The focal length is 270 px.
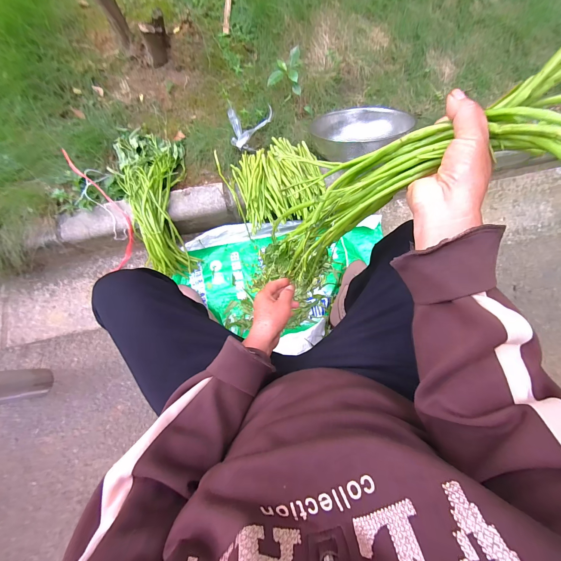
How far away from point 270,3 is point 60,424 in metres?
1.677

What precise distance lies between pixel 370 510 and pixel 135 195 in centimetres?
83.8

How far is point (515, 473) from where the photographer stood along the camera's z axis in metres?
0.189

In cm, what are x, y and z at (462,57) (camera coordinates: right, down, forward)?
(72.4, -88.8, 105.4)

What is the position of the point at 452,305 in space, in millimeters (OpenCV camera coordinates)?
(150, 22, 232)

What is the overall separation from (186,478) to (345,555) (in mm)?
163

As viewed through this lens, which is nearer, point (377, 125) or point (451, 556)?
point (451, 556)

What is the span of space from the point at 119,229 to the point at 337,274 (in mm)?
693

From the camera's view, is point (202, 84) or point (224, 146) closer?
point (224, 146)

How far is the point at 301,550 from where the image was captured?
179mm

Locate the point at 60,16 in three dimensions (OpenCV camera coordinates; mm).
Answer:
(-890, -1067, 1073)

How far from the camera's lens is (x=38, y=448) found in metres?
0.741

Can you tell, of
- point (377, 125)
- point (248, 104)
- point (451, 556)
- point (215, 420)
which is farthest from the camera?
point (248, 104)

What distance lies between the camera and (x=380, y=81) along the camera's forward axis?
1.011 meters

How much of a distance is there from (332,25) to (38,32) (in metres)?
1.112

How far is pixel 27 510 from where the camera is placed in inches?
30.03

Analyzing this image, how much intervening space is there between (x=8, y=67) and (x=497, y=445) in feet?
5.332

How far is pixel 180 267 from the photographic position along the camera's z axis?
2.765 feet

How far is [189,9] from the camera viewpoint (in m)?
1.090

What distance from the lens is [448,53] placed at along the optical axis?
1.060 meters

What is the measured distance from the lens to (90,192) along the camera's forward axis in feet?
2.685

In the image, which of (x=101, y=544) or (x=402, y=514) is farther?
(x=101, y=544)

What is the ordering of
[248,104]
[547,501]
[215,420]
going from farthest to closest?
[248,104] > [215,420] > [547,501]
